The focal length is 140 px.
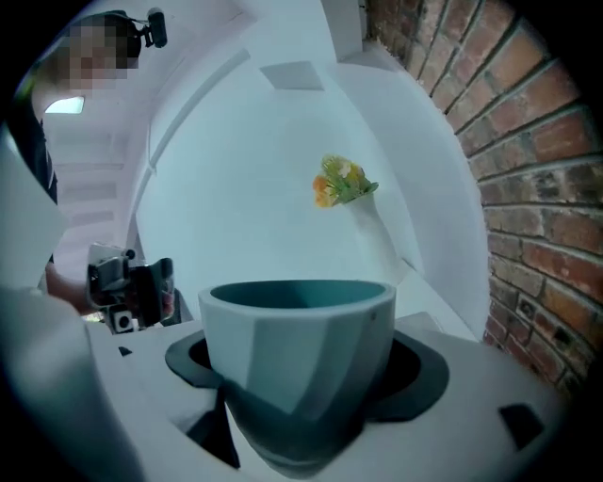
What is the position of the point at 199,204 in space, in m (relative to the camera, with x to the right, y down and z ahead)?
(-0.575, -0.209, 0.682)

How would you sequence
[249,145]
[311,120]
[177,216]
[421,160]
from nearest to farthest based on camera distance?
1. [421,160]
2. [311,120]
3. [249,145]
4. [177,216]

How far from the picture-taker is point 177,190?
73.1 cm

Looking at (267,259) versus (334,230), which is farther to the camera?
(267,259)

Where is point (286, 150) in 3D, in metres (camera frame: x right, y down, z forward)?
(-0.058, -0.355, 0.492)

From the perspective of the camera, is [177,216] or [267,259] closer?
[267,259]

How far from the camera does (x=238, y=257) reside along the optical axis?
2.102ft

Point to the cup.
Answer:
[300, 348]

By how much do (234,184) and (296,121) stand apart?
0.378 metres

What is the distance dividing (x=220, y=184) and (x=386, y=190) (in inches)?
27.49

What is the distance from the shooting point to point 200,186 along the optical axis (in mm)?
662

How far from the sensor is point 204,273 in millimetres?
753

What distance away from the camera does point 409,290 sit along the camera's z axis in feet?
0.904

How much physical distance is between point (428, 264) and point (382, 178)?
0.251 metres

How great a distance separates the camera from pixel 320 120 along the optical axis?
43.3 cm

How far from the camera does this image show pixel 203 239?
710 mm

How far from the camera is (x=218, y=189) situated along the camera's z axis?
624 mm

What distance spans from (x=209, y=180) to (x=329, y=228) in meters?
0.659
